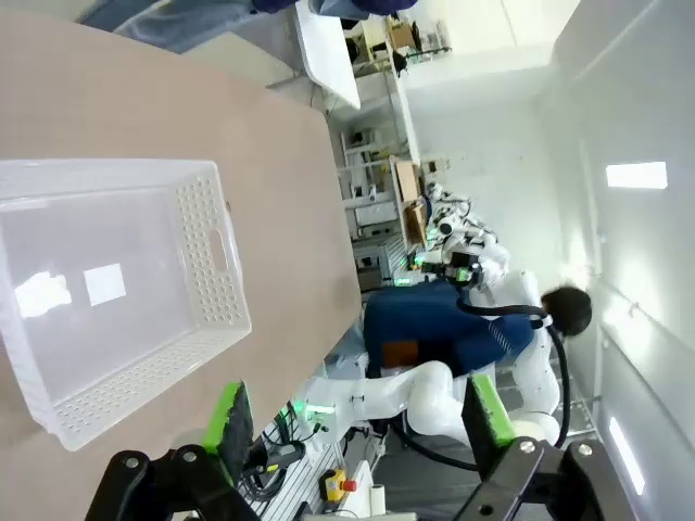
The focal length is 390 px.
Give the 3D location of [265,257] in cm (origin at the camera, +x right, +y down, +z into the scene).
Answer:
(-13.8, -1.4, 65.6)

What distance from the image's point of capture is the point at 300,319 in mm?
741

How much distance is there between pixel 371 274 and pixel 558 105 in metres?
2.938

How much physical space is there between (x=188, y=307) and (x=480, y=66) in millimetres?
3905

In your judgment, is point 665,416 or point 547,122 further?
point 547,122

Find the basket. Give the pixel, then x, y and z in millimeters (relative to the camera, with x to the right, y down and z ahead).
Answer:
(109, 294), at (-242, 29, 350)

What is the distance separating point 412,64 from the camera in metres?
3.606

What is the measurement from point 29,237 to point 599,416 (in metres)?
4.752

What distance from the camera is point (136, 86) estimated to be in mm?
400

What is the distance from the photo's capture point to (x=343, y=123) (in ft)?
13.268

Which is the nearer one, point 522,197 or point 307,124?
point 307,124

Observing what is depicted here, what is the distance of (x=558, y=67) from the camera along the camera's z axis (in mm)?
3235

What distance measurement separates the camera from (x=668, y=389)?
2.094 metres

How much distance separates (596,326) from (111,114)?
4348 millimetres

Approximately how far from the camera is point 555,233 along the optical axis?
424.4 cm

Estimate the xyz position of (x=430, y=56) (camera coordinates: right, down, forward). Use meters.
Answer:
(0.843, -2.115, 3.537)

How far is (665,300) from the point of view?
214.9 centimetres
